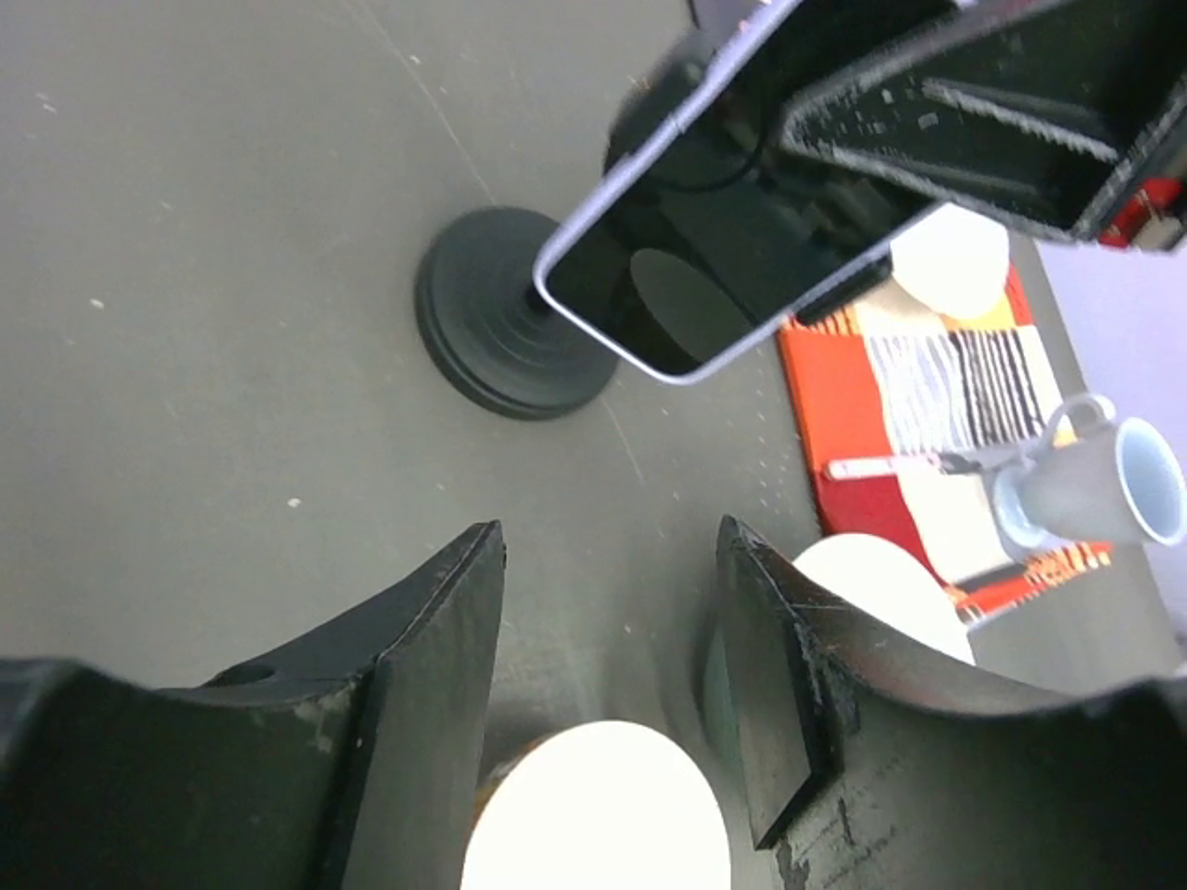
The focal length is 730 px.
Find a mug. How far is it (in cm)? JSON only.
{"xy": [1110, 486], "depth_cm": 47.4}
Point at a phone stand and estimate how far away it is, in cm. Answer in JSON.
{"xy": [509, 353], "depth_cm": 35.4}
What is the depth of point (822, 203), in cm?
21.6
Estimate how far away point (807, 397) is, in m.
0.465
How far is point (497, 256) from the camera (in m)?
0.362
